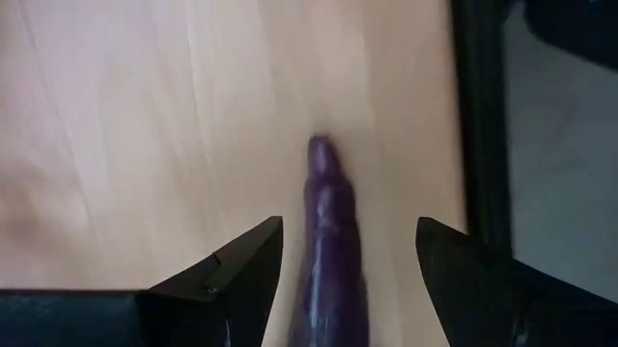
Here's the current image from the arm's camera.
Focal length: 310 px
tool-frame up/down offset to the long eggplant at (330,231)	1 inch down
